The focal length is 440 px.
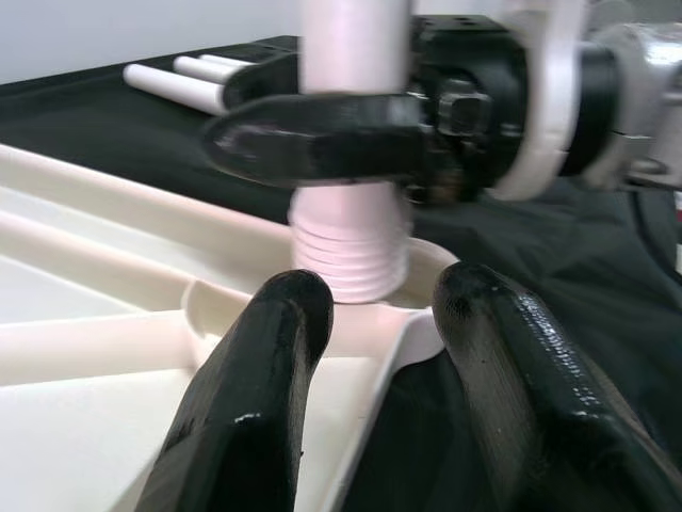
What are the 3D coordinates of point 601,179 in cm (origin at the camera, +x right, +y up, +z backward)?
(9.4, 2.7, -15.9)

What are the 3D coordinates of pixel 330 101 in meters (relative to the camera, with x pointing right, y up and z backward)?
(-0.004, 0.044, -0.128)

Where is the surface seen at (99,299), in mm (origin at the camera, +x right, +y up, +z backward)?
(-127, -24, -222)

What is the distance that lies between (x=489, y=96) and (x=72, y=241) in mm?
225

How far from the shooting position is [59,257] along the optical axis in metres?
0.235

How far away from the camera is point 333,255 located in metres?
0.165

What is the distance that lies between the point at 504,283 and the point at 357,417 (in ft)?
0.356

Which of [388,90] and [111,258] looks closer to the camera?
[388,90]

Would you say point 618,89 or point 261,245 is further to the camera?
point 261,245

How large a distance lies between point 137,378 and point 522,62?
18.9cm

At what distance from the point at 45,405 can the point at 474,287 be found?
7.08 inches

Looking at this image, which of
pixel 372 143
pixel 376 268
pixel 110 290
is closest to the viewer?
pixel 372 143

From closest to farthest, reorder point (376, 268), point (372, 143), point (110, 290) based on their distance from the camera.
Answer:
point (372, 143) < point (376, 268) < point (110, 290)

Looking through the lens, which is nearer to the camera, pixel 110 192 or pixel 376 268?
pixel 376 268

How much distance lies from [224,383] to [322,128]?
0.085 metres

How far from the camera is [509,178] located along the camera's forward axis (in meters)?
0.150

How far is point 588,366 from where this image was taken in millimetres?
63

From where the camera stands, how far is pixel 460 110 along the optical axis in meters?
0.126

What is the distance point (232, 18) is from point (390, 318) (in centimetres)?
81.2

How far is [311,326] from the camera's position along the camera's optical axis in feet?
0.285

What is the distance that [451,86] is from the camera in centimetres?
12.7

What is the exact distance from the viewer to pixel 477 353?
0.077 m

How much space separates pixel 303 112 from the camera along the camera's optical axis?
0.419ft
